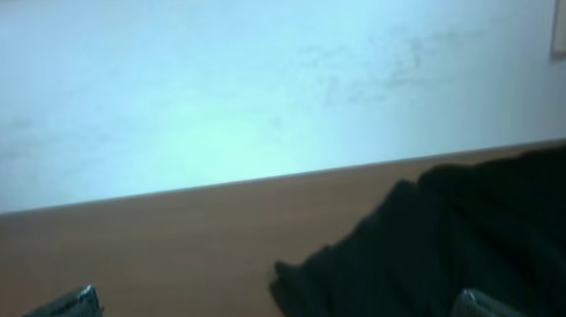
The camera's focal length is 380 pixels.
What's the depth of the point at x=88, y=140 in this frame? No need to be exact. 68 cm
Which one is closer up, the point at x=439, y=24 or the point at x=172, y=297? The point at x=172, y=297
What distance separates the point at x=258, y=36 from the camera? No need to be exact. 60 cm
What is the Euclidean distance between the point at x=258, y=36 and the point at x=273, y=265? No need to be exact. 35 cm
